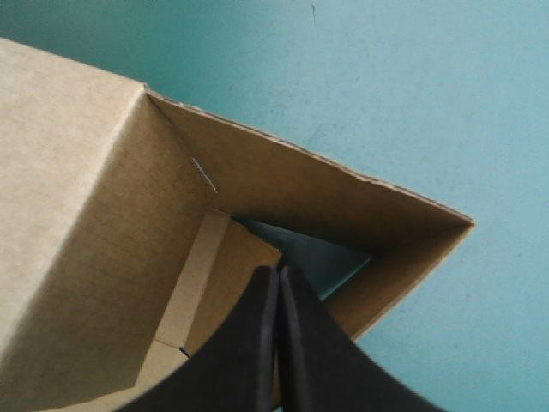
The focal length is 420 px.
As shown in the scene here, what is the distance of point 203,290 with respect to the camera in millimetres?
278

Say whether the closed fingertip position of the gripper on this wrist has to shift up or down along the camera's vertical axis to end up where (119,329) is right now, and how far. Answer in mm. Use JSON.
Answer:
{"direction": "down", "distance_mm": 30}

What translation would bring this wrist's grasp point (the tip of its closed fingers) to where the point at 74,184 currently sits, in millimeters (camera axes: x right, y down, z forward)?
(-59, -33, 1)

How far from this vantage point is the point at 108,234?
0.467ft

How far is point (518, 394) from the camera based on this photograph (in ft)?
0.901

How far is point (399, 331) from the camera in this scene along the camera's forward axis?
28.6 centimetres

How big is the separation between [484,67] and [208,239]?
0.225 meters

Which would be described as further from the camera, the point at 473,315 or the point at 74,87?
the point at 473,315

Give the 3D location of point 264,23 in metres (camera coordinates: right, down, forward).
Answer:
(-0.007, -0.121, 0.318)

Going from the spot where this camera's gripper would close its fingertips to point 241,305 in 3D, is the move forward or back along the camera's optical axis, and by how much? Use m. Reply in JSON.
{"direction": "back", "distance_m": 0.028}

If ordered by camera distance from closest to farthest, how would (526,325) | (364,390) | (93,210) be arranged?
(364,390), (93,210), (526,325)

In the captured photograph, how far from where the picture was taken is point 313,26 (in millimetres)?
314

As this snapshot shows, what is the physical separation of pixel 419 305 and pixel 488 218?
0.075 meters

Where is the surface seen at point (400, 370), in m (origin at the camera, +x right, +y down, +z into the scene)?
(0.084, 0.122, 0.284)

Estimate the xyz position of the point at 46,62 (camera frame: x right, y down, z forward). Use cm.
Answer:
(-7.3, -4.0, 13.8)

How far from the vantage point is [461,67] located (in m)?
0.300

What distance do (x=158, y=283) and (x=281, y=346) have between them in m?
0.138

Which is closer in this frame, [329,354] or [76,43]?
[329,354]

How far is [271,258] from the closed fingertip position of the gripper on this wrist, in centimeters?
15.8

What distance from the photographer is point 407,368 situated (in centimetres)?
28.4

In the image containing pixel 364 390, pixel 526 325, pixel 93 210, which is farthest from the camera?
pixel 526 325

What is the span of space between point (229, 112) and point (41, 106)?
0.189 metres

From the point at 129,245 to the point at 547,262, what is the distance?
0.264 metres

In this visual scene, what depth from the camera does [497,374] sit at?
277 millimetres

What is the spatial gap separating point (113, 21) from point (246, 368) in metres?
0.325

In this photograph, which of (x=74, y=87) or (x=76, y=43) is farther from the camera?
(x=76, y=43)

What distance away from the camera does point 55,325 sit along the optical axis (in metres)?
0.127
